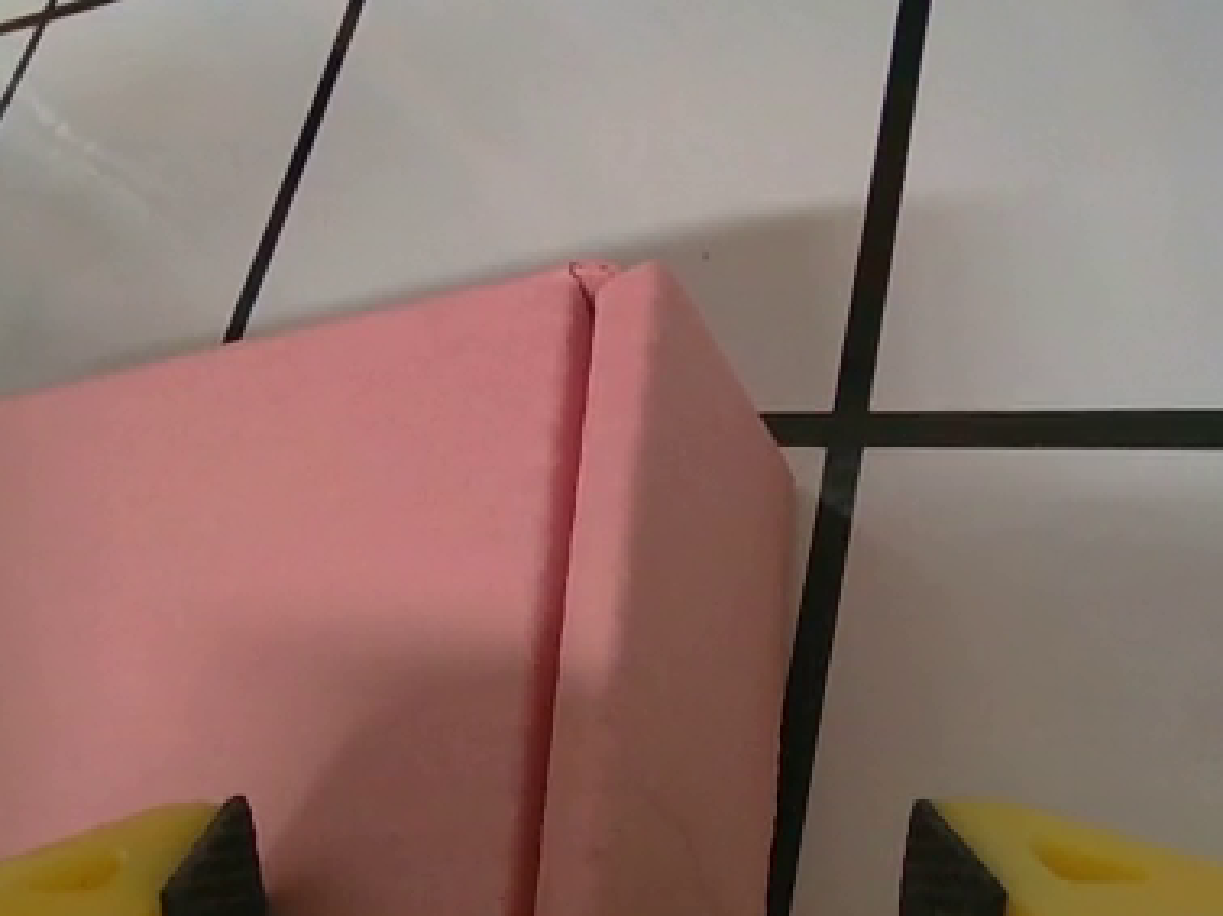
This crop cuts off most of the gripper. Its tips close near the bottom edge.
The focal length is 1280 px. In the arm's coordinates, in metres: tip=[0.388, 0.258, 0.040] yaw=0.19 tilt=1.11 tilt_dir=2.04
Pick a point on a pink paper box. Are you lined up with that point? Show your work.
Pink paper box: pixel (422, 580)
Where the gripper would land if it went straight down: (584, 874)
Error right in the image ≈ -0.006 m
Error up in the image ≈ 0.020 m
Image right, in the arm's axes = (cos(yaw), sin(yaw)) = (cos(0.19), sin(0.19)) = (0.982, 0.189)
Image up, in the arm's axes = (-sin(yaw), cos(yaw)) = (-0.189, 0.982)
Move = error right × image right + error up × image up = -0.006 × (0.982, 0.189) + 0.020 × (-0.189, 0.982) = (-0.010, 0.019) m
Target = tip + move = (0.388, 0.258) + (-0.010, 0.019) = (0.378, 0.277) m
Distance to move = √((-0.010)² + 0.019²) = 0.021 m
Lined up (within 0.02 m)? 0.021 ≥ 0.02, so no
